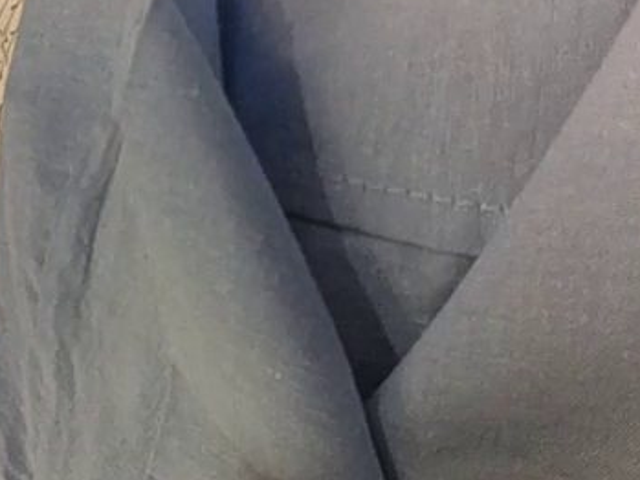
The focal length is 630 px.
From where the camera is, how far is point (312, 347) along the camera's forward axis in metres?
0.11

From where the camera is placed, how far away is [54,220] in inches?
6.62

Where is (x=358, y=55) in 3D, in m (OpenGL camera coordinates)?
(0.008, 0.034, -0.113)

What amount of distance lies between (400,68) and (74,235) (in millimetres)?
105

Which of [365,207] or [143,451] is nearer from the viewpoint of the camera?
[365,207]

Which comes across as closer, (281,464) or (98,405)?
(281,464)

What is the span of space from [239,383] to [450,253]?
44 millimetres

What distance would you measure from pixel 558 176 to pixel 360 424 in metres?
0.05

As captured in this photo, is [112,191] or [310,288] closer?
[310,288]

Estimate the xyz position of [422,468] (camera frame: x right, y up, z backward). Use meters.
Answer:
(0.017, -0.036, -0.095)

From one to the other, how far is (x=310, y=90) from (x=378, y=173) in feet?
0.08

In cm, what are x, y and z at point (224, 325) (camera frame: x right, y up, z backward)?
(-1.7, -1.6, -11.4)

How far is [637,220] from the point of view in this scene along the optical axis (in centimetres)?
7.7

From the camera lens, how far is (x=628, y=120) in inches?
3.09

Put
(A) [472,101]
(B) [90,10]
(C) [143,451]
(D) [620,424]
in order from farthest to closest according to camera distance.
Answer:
1. (B) [90,10]
2. (C) [143,451]
3. (A) [472,101]
4. (D) [620,424]

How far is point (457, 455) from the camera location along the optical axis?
91 mm

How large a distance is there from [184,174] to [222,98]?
0.02m

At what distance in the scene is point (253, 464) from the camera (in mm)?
112

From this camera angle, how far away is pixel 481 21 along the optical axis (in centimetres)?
9.8

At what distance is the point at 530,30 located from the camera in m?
0.09

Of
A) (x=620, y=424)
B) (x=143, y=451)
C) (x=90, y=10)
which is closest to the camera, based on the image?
(x=620, y=424)

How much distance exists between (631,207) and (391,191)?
42 mm

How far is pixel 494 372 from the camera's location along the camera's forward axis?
0.289ft
